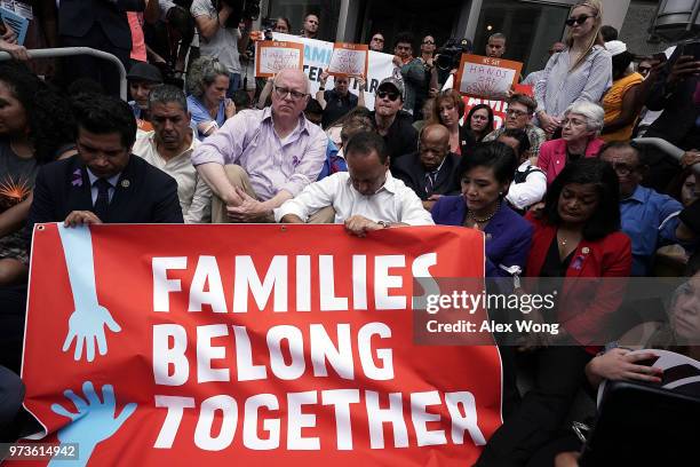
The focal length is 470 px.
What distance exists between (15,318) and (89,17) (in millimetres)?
3224

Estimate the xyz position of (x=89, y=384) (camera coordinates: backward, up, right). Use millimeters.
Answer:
(-2088, -668, -1156)

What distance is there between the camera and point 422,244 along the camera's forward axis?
239cm

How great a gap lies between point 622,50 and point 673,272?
3.24 metres

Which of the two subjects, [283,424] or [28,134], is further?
[28,134]

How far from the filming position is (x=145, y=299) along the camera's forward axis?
7.33ft

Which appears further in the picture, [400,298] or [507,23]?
[507,23]

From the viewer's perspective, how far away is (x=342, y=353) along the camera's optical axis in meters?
2.21

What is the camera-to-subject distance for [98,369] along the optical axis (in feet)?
6.91

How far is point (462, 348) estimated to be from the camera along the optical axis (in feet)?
7.29

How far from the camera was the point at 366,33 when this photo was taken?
12.8 meters

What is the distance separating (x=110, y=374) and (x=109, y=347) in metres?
0.12

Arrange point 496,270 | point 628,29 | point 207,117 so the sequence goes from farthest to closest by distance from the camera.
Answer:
point 628,29
point 207,117
point 496,270

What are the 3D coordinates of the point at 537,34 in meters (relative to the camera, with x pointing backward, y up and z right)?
(-11.17, 4.72, 4.45)

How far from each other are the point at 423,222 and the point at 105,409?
1.85m

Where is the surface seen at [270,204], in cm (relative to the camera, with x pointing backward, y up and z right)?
(-303, 19, -51)

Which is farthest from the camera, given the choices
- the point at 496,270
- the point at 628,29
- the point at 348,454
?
the point at 628,29

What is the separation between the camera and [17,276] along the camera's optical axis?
8.39 ft

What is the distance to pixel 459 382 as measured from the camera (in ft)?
7.18

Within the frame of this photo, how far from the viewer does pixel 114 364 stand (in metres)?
2.11

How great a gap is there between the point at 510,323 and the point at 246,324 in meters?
1.42

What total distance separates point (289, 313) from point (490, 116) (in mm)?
3764

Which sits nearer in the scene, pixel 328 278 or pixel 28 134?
pixel 328 278
